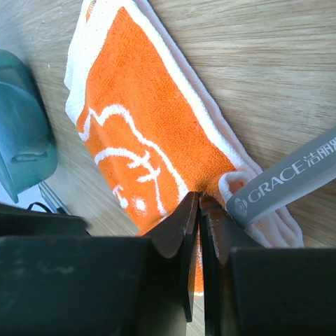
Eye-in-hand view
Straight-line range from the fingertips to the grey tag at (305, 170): 6.7 centimeters.
